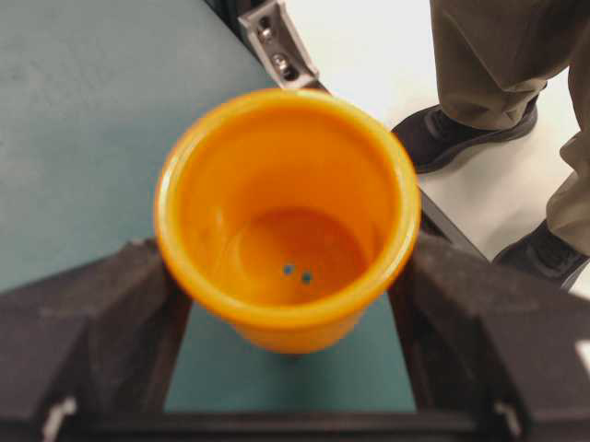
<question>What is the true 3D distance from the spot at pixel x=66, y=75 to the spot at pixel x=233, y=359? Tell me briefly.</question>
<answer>The distance is about 14.2 cm.</answer>
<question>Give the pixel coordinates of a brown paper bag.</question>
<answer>I don't see a brown paper bag.</answer>
